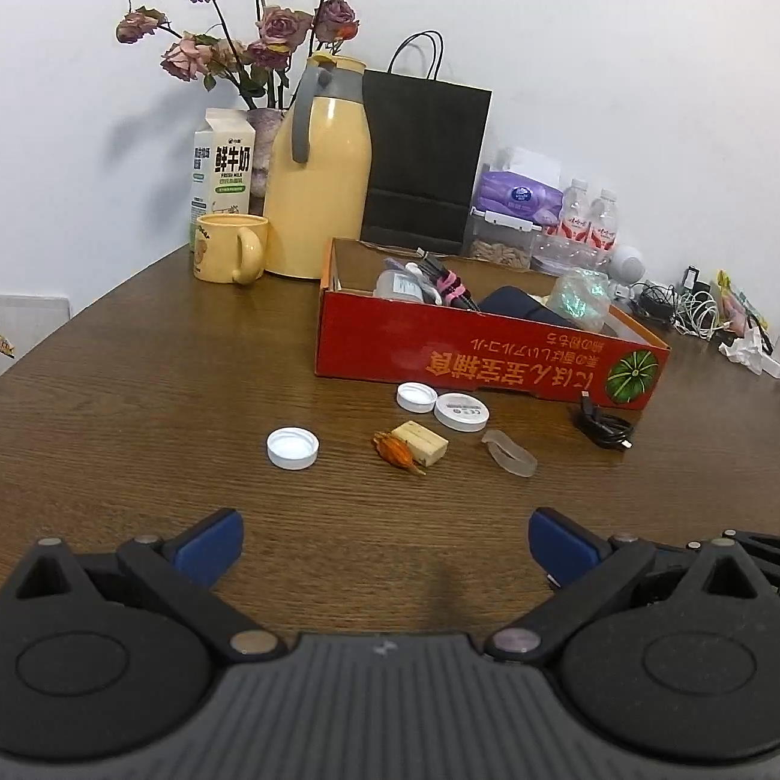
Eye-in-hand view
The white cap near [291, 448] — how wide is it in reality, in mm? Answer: 30 millimetres
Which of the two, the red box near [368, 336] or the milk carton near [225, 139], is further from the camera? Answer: The milk carton
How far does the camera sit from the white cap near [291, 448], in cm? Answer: 25.4 centimetres
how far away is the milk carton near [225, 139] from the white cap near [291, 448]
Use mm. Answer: 521 millimetres
